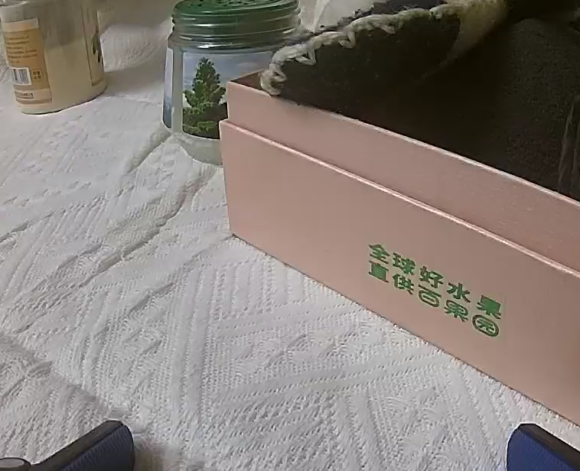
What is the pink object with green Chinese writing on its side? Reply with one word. Box
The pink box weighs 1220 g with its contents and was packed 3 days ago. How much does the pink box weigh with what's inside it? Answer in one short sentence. The pink box weighs 1220 g with its contents.
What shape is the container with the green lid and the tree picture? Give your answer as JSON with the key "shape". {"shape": "cylindrical"}
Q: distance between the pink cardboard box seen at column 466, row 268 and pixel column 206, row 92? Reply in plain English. ~16.3 centimetres
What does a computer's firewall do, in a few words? Blocks unwanted network traffic
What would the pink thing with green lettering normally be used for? It is normally used for holding, storing or carrying things.
